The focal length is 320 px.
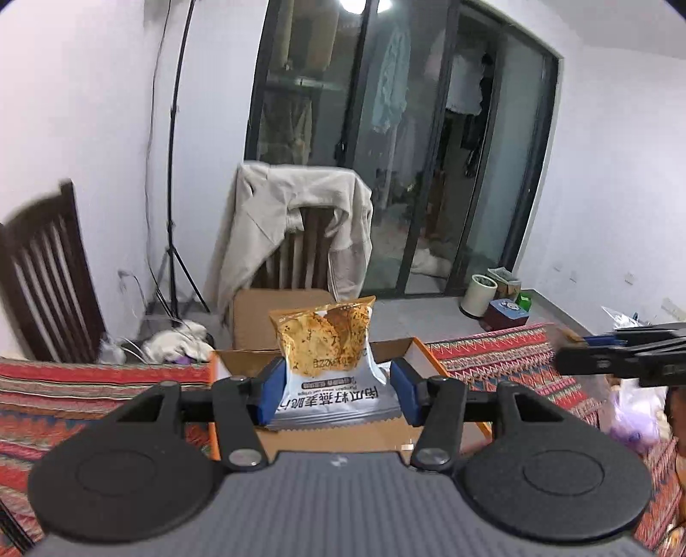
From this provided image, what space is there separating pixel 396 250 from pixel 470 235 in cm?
66.7

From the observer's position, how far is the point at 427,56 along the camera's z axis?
1.608 m

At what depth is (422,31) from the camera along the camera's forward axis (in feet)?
4.958

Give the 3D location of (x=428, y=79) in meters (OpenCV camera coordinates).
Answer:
(0.567, -1.326, 1.686)

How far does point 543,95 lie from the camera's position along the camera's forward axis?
190.3cm

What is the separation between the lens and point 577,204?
82.48 inches

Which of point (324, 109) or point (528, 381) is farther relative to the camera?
point (324, 109)

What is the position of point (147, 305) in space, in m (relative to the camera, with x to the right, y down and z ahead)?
(-1.041, 0.107, 1.506)

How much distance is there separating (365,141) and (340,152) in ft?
0.601

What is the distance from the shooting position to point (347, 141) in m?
1.713

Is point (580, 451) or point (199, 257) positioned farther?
point (199, 257)

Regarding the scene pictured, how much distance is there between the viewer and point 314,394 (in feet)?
0.437

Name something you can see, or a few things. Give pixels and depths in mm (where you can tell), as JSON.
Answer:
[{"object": "beige jacket", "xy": [296, 223], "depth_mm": 1088}, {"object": "open cardboard box", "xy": [422, 356], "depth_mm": 497}, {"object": "clear plastic bag", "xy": [634, 422]}]

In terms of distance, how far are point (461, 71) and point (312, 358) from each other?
243.6 cm

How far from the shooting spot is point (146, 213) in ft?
4.279

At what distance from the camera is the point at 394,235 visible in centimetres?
217.0

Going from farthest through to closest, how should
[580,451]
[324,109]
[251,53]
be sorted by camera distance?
[324,109] → [251,53] → [580,451]

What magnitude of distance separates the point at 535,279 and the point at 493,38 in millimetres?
2092
